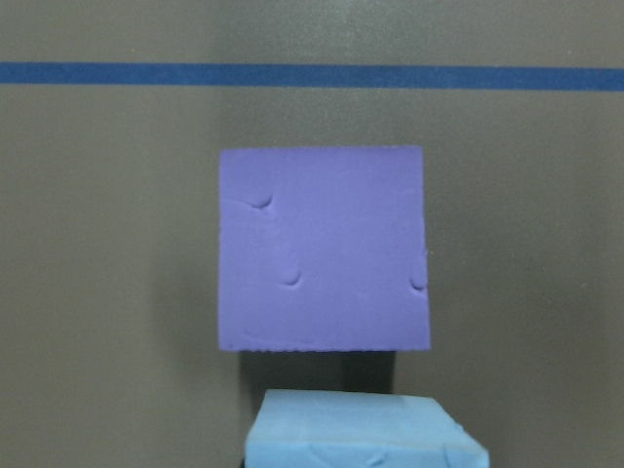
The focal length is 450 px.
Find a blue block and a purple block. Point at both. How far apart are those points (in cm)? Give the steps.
Blue block: at (367, 433), depth ≈ 12.5 cm
Purple block: at (324, 250), depth ≈ 13.1 cm
Offset in the image plane ≈ 5.2 cm
Depth offset = 13.1 - 12.5 = 0.6 cm
Total distance = √(offset in the image plane² + depth offset²) = √(5.2² + 0.6²) = 5.2 cm
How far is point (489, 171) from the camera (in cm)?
19.0
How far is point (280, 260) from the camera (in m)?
0.13
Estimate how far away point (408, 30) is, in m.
0.20
